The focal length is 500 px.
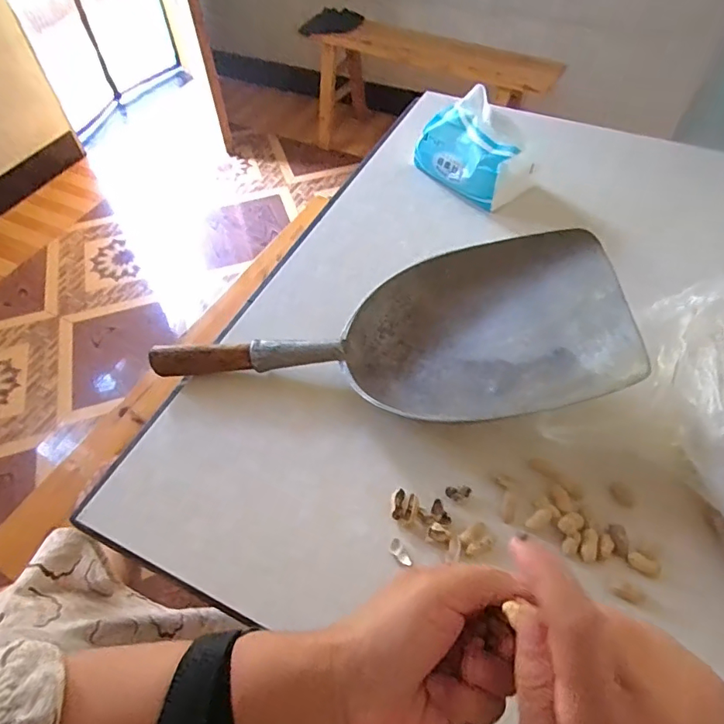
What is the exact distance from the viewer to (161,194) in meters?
2.13

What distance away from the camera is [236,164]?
5.801 ft

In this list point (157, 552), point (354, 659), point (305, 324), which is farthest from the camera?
point (305, 324)

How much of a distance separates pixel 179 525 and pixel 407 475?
0.625ft

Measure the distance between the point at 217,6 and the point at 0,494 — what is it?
149.0 centimetres

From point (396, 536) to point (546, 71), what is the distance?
4.882ft

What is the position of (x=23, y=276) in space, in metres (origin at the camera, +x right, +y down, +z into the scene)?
(-0.986, -0.250, 1.444)

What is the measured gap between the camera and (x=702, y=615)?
35.0 centimetres

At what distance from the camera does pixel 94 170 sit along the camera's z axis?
1.87m

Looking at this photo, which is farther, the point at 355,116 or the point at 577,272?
the point at 355,116

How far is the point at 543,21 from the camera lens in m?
1.61

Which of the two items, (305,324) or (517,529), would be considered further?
(305,324)

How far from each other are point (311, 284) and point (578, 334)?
0.28 metres

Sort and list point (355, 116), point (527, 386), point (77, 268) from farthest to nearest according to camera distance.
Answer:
point (355, 116) > point (77, 268) > point (527, 386)

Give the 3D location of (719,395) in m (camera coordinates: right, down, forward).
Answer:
(0.263, 0.025, 0.365)

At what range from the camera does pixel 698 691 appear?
198mm

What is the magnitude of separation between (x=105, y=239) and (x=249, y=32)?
824mm

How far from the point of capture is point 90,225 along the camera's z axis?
1.61 m

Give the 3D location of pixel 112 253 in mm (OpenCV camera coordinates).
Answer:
(-784, -340, 1558)

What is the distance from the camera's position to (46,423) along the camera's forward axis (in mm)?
1231

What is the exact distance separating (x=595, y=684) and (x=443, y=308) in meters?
0.36

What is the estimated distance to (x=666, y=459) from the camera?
1.334 ft

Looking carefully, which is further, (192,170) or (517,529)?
(192,170)
